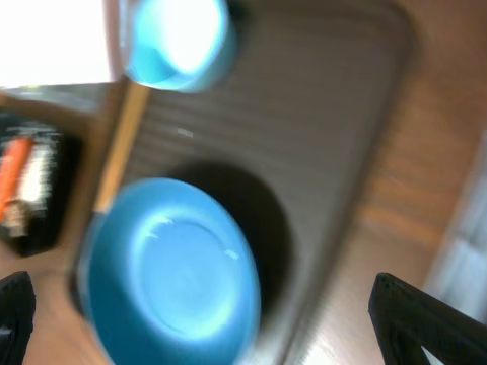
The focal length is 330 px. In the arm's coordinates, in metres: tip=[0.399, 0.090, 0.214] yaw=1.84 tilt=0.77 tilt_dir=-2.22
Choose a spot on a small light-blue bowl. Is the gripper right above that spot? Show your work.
Small light-blue bowl: pixel (167, 283)
Spot straight below the gripper: (337, 258)
Error right in the picture: about -0.179 m
Error up in the picture: about -0.035 m
Picture right, in the arm's axes = (cos(yaw), sin(yaw)) = (cos(1.84), sin(1.84)) = (-0.266, 0.964)
Picture up, in the arm's axes = (-sin(yaw), cos(yaw)) = (-0.964, -0.266)
Move = error right * picture right + error up * picture up = -0.179 * (-0.266, 0.964) + (-0.035) * (-0.964, -0.266) = (0.081, -0.163) m
New position = tip + move = (0.399, 0.090) + (0.081, -0.163) = (0.480, -0.073) m
Length of the move = sqrt(0.081^2 + (-0.163)^2) = 0.182 m
Lined up (within 0.02 m)? 0.182 >= 0.02, so no
